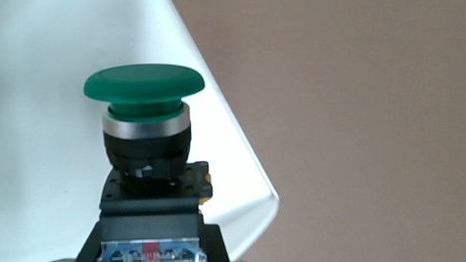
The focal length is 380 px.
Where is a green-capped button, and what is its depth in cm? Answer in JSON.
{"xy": [142, 91], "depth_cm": 11.6}
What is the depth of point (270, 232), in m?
0.355
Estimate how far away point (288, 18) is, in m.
0.357
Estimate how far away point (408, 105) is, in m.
0.364
